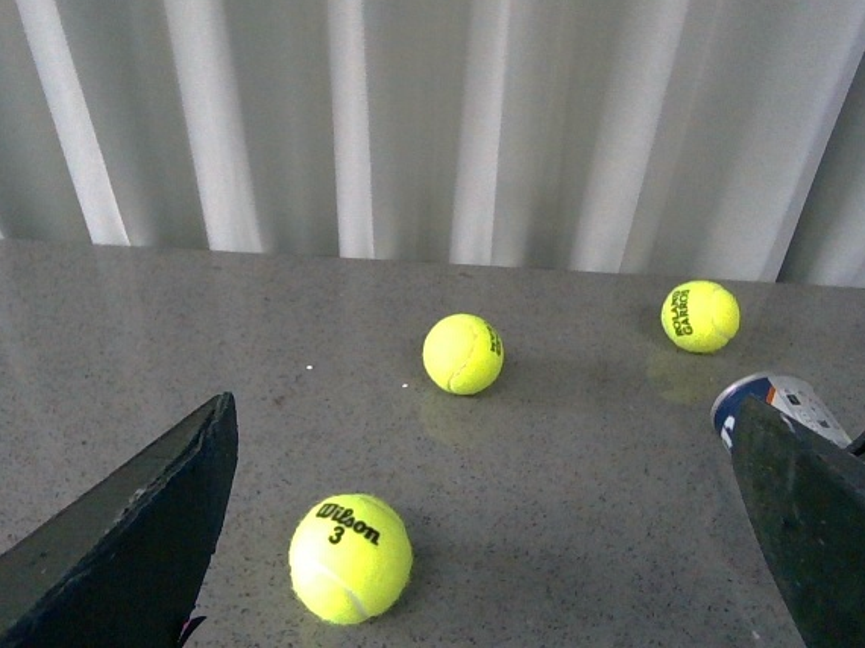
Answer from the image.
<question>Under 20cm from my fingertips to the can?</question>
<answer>Nope.</answer>
